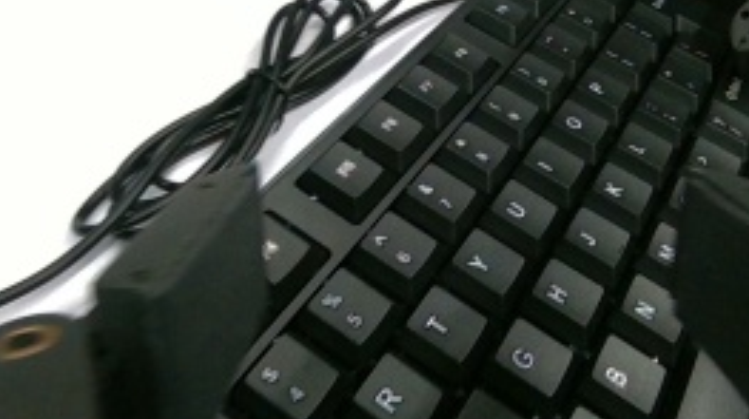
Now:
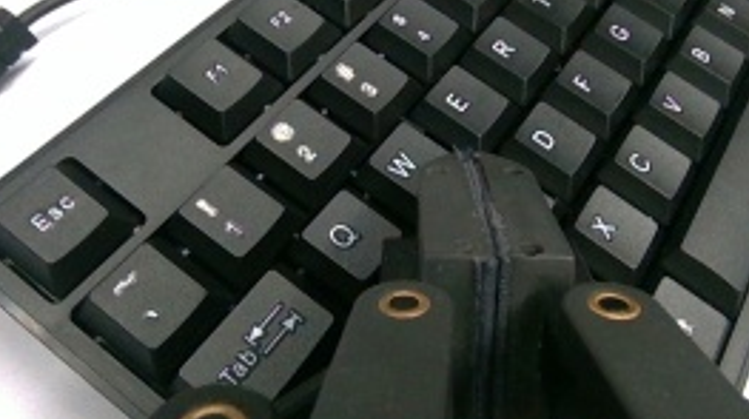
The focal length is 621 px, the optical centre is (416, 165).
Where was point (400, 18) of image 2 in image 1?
[270, 372]
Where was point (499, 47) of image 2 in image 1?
[384, 397]
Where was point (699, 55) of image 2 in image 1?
[613, 377]
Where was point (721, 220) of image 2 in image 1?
out of view
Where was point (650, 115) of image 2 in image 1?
out of view
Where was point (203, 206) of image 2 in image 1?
out of view
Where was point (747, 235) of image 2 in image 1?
out of view
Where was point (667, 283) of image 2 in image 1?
out of view
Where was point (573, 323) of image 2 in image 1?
on the gripper
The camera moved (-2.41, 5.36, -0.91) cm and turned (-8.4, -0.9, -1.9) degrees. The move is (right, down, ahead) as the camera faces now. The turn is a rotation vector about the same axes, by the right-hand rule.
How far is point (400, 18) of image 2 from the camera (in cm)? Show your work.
In image 1: (270, 372)
Lens distortion: small
Corrected for the turn = (270, 372) rotated by (8.4, 0.9, 1.9) degrees = (280, 270)
Disparity in y = 270 - 18 = 252 px
Pixels from centre = 270 - 165 = 105 px
Depth = (focal length * move down - pixels from centre * move ahead) / disparity = (621 * 5.36 - 105 * (-0.91)) / 252 = (3328.56 - (-95.55)) / 252 = 3424.11 / 252 = 13.6 cm
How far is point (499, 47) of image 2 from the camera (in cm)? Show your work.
In image 1: (384, 397)
Lens distortion: small
Corrected for the turn = (384, 397) rotated by (8.4, 0.9, 1.9) degrees = (389, 297)
Disparity in y = 297 - 47 = 250 px
Pixels from centre = 297 - 165 = 132 px
Depth = (focal length * move down - pixels from centre * move ahead) / disparity = (621 * 5.36 - 132 * (-0.91)) / 250 = (3328.56 - (-120.12)) / 250 = 3448.68 / 250 = 13.8 cm
